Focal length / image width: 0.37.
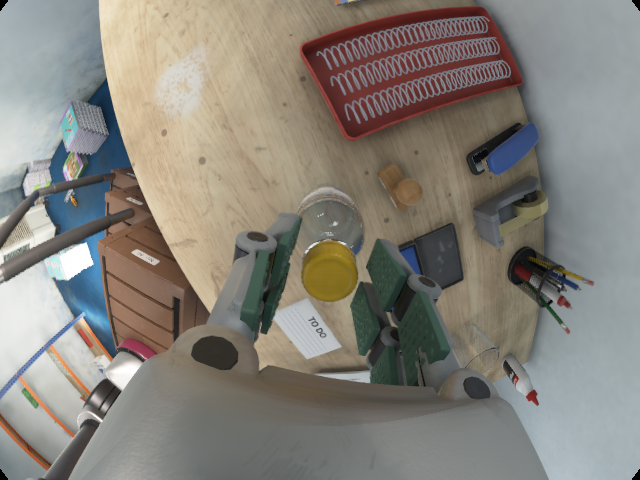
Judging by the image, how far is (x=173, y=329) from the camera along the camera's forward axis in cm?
43.5

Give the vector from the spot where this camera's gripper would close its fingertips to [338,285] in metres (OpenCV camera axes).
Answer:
(0.005, 0.003, -0.002)

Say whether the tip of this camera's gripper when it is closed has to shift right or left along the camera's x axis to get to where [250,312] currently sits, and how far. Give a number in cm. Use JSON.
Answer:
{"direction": "left", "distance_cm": 2.0}

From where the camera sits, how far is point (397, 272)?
0.319ft

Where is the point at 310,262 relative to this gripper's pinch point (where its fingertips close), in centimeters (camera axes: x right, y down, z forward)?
(-0.9, -1.0, -0.6)

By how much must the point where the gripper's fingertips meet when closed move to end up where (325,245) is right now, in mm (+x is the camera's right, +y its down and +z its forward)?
(-1, -18, 2)

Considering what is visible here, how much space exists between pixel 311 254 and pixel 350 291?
0.096 feet

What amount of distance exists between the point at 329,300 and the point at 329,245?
3.1cm

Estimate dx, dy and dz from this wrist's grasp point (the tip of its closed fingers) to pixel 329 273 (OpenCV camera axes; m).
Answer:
(0.000, -0.004, -0.004)

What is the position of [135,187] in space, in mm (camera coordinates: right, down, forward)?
(-698, -199, 692)

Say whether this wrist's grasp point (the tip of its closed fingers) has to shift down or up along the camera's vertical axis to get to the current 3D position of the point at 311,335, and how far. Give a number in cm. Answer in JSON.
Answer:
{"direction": "down", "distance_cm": 15.1}

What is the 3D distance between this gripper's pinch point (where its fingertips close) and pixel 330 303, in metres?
0.268

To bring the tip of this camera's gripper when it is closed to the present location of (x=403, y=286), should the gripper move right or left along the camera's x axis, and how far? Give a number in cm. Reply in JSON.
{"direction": "right", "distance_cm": 3.4}

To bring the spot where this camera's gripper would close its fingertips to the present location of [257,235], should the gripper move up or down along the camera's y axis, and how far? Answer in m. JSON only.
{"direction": "up", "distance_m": 0.023}

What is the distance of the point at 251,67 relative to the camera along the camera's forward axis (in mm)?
265

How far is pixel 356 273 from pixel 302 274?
0.094 ft

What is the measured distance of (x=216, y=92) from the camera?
27.6 cm

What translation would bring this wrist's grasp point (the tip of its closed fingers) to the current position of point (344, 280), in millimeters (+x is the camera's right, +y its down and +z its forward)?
(9, 0, -3)

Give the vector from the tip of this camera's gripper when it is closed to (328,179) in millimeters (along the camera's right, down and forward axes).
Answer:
(7, -104, 190)

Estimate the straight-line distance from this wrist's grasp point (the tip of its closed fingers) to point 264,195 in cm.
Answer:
23.1
